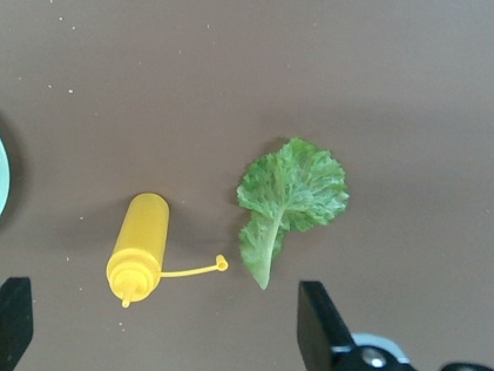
Question: With the gripper held still, toward which side of the image should the green lettuce leaf be moved to come in line with it?
Answer: left

Question: Hey, how would you shift the green lettuce leaf at (x=293, y=188) so it ends up where the yellow squeeze bottle at (x=134, y=264) is? Use the camera's left/right, up/down and forward/back. (Unit: cm)
Answer: 16 left; 5 down; 12 back

